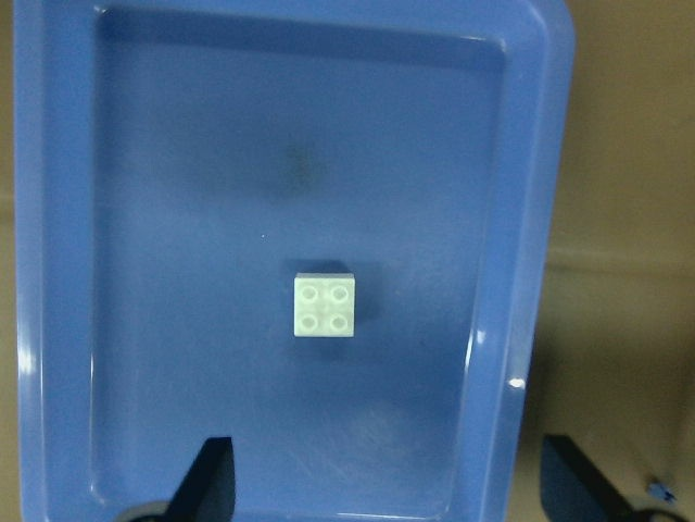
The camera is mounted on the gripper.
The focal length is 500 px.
Using depth, how far is the surface at <425, 174> from the surface at <443, 409>, in inches? No need to be exact. Leave out the unit.
6

Quick check: how far is the surface at <548, 389> from the surface at <679, 145>, in inches? No need to be exact. Leave out the unit.
7

How much distance separates the camera from the surface at <37, 159>, in inches? No need to be exact. Leave out the unit.
10

Is the surface at <150, 376> at less than 20 inches from the camera? (Y/N)
Y

From this vantage point, how far off is the surface at <443, 409>, in inches? No need to be exact. Leave out the unit.
13

Determine whether the surface at <548, 389> is located at a distance greater than 6.5 inches from the camera. (Y/N)
Y

Estimate the camera's range to the surface at <553, 346>. (Unit: inches) No need to be exact. Leave out the unit.
13

Not the pixel distance, the real one: how far is the surface at <37, 159> from the surface at <150, 376>, in inches? No need to be exact. Leave out the unit.
6

